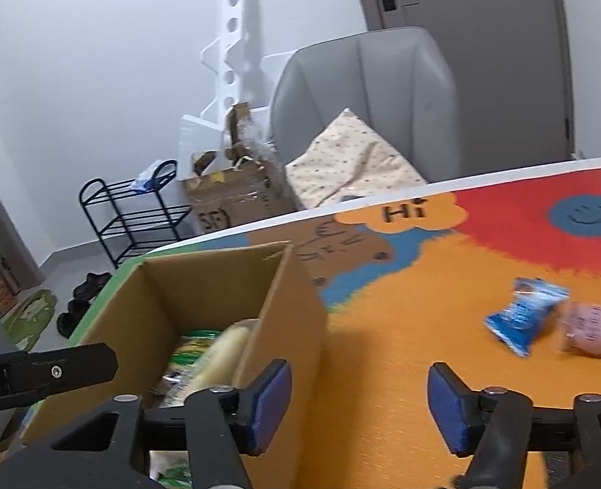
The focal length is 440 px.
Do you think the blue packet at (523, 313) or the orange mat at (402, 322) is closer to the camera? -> blue packet
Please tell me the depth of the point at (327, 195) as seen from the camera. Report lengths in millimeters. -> 1065
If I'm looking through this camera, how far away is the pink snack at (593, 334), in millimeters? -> 261
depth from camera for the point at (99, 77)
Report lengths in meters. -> 2.033
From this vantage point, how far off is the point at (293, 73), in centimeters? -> 108.9
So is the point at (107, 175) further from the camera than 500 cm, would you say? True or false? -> False.
